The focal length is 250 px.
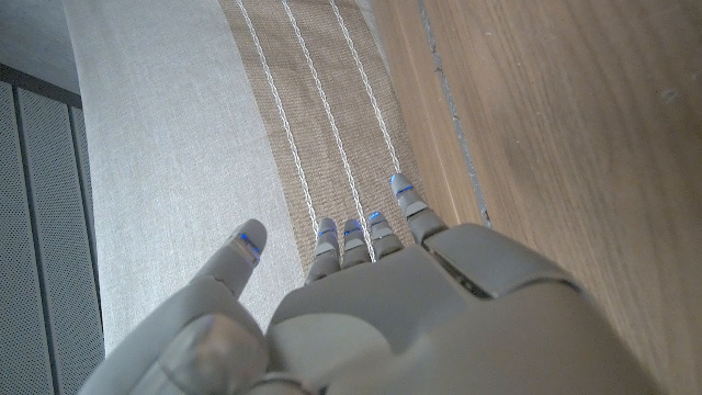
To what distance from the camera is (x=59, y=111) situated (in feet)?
3.849

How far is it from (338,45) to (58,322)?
144.1 centimetres

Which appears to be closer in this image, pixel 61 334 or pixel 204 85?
pixel 204 85

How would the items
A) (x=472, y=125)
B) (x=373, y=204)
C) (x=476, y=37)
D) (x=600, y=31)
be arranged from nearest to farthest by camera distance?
1. (x=600, y=31)
2. (x=476, y=37)
3. (x=472, y=125)
4. (x=373, y=204)

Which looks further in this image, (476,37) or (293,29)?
(293,29)

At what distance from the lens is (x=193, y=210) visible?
22.89 inches

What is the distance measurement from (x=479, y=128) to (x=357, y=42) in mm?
457

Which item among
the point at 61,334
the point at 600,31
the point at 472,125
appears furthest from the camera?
the point at 61,334

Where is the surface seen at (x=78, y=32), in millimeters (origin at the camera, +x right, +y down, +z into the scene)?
(-755, -444, 696)

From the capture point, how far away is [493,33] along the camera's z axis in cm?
18.5

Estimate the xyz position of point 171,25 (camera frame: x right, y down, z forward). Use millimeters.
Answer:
(-469, -440, 663)

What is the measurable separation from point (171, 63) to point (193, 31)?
0.318 feet

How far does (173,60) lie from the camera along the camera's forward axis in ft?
2.122

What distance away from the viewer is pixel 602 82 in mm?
118

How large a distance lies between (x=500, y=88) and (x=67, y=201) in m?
1.654

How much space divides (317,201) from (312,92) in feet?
0.785

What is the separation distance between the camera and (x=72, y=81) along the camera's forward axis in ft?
3.993

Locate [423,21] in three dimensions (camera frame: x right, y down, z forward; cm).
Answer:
(9.8, -20.9, 30.7)

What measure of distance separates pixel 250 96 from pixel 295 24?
199mm

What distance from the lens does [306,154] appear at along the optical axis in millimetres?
562

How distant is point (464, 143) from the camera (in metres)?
0.282

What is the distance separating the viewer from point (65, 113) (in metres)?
1.188
